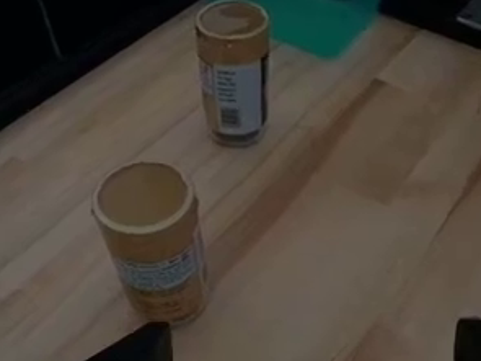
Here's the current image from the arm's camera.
Looking through the camera, the tan-lidded jar at pixel [145, 201] is about thirty centimetres away.
The span of the tan-lidded jar at pixel [145, 201] from edge to edge is five centimetres.
